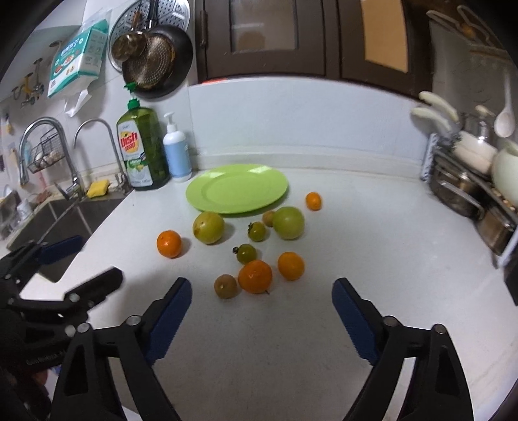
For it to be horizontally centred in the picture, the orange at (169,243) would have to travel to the right.
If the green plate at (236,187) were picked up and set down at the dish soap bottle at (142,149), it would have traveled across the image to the left.
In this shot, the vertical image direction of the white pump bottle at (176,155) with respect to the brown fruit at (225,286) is up.
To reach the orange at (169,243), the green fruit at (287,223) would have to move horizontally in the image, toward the left.
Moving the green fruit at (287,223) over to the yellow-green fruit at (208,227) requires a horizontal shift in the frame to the left.
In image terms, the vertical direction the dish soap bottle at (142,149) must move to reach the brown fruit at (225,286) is down.
